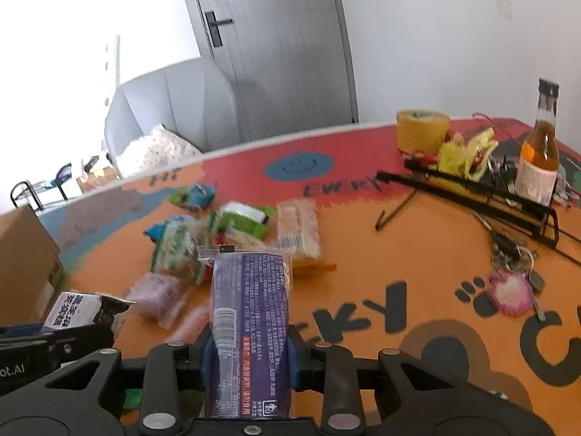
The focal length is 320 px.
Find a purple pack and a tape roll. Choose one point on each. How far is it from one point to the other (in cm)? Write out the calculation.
Purple pack: at (249, 297), depth ~ 14.1 cm
Tape roll: at (422, 129), depth ~ 35.3 cm
Offset in the image plane ~ 29.4 cm
Depth offset = 35.3 - 14.1 = 21.2 cm
Straight-line distance = sqrt(offset in the image plane**2 + depth offset**2) = sqrt(29.4**2 + 21.2**2) = 36.2 cm
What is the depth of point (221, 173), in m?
0.46
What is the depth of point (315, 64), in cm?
164.3
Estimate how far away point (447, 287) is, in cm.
21.4
